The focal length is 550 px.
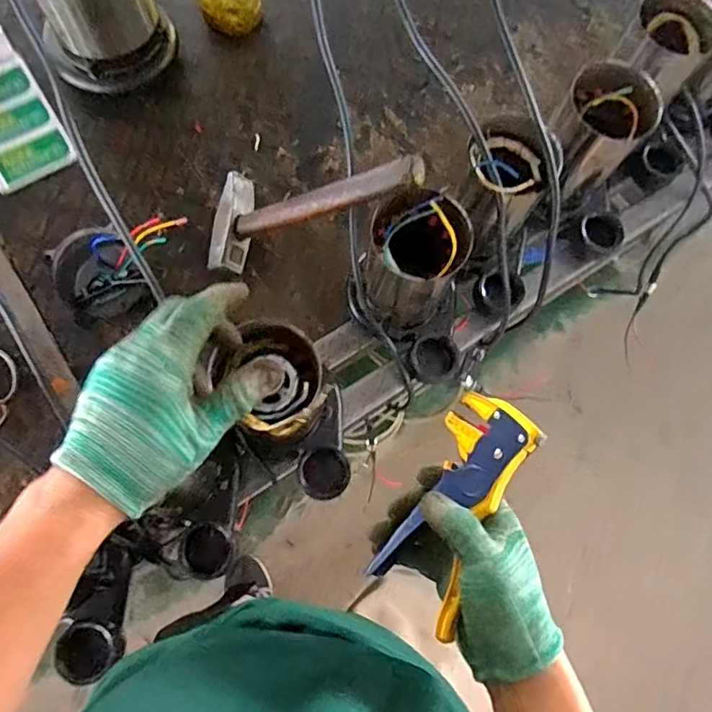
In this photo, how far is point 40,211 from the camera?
0.65 meters

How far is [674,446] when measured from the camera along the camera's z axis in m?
1.43

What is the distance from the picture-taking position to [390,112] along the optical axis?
725mm

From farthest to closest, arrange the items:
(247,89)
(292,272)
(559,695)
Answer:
(247,89), (292,272), (559,695)

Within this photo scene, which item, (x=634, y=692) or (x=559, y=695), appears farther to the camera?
(x=634, y=692)

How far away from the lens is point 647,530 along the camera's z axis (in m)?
1.40

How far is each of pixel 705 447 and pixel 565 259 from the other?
1.05m

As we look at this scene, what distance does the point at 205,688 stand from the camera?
13.67 inches

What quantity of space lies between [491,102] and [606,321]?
3.044 feet

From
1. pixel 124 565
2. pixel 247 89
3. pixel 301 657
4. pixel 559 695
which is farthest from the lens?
pixel 247 89

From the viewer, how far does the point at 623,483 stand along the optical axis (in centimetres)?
142.6

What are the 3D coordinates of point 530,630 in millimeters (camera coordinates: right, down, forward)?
(111, 174, 348)

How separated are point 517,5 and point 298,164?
0.39 metres

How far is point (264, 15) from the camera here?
0.75m

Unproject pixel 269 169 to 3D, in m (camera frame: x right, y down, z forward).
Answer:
(-0.109, -0.234, 0.691)

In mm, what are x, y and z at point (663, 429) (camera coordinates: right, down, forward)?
(806, 192, 1439)

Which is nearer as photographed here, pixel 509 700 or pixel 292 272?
pixel 509 700

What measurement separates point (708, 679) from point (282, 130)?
5.009ft

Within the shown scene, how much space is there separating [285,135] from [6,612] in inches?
23.46

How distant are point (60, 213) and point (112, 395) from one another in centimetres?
44.4

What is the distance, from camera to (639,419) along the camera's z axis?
1453 mm

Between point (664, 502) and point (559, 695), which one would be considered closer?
point (559, 695)

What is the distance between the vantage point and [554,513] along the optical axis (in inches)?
54.65
